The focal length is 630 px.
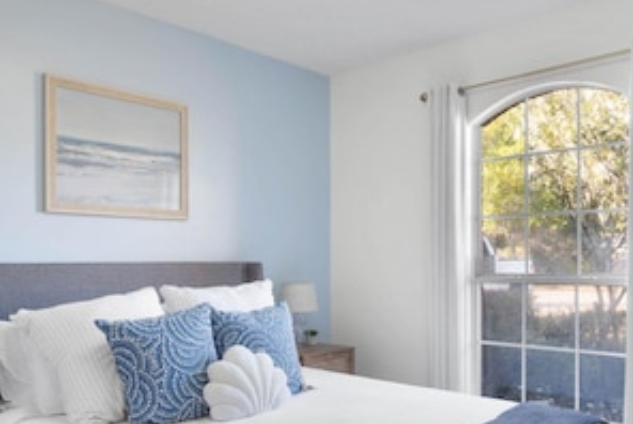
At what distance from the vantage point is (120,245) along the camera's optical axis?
3296 millimetres

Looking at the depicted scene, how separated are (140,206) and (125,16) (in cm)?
100

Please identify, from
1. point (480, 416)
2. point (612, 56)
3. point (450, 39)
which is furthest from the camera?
point (450, 39)

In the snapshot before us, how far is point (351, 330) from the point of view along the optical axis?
4317 mm

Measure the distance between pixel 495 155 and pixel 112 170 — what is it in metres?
2.19

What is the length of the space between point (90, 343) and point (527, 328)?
2.43 meters

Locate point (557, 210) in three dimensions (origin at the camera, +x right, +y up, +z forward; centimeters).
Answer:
(133, 0, 354)

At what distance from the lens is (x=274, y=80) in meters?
4.19

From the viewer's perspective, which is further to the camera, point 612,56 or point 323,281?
point 323,281

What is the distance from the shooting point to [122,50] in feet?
11.1

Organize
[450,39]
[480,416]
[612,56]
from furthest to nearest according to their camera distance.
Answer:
1. [450,39]
2. [612,56]
3. [480,416]

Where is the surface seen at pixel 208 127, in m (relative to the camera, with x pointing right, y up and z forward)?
(-0.64, 0.49, 3.77)

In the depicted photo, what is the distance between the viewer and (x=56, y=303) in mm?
2888

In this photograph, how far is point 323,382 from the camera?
294 cm

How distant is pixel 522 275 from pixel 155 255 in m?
2.08

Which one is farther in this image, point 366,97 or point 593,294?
point 366,97

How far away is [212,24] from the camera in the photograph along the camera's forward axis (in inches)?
142

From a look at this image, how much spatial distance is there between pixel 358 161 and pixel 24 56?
218cm

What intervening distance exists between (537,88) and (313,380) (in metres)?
2.03

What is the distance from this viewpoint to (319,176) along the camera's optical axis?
175 inches

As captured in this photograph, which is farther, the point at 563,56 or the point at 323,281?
the point at 323,281

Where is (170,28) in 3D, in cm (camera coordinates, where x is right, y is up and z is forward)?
(-82, 101, 360)

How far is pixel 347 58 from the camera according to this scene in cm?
423
